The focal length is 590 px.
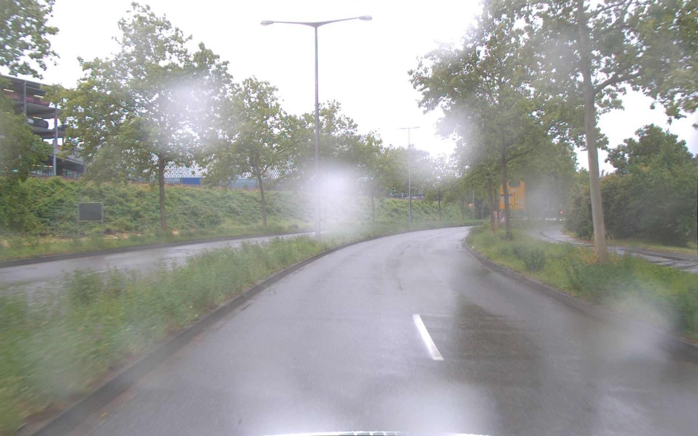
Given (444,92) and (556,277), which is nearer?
(556,277)

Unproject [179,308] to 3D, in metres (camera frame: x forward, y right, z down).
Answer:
(6.85, -2.05, 1.04)

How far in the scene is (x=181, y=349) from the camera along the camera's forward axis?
6.57m

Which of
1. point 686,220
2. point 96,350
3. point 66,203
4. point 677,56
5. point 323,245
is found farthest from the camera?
point 66,203

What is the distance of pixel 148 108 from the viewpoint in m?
28.9

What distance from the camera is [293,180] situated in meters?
62.6

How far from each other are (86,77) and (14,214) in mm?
16675

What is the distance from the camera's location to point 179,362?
248 inches

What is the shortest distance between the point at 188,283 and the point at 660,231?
27.4 meters

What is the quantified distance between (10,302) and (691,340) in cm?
775

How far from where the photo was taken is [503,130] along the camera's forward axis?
28990 mm

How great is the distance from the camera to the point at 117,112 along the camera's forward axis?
108 ft

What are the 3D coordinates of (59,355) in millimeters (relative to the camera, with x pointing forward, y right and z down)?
(4494, -2258, 1032)

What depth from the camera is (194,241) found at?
30556 millimetres

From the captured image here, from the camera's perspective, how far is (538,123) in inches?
973

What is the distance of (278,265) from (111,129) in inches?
729

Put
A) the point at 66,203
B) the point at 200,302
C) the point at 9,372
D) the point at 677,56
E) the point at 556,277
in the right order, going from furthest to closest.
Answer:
1. the point at 66,203
2. the point at 556,277
3. the point at 677,56
4. the point at 200,302
5. the point at 9,372

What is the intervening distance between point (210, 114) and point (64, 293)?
2563 cm

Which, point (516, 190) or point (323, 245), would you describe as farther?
point (516, 190)

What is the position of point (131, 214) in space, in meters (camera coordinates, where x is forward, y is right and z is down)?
(62.84, -23.96, 0.04)

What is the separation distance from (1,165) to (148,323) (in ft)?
144

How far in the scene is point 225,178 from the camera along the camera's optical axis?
50.7m
